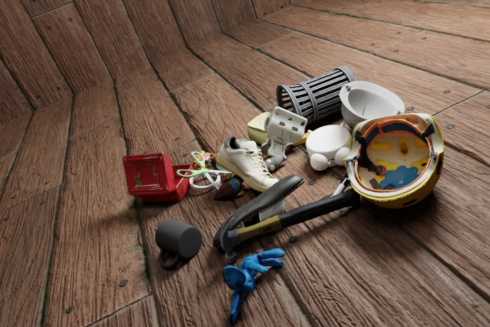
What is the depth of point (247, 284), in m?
0.816
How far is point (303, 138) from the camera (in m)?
1.307
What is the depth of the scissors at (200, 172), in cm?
126.7
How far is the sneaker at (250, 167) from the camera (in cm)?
115.0
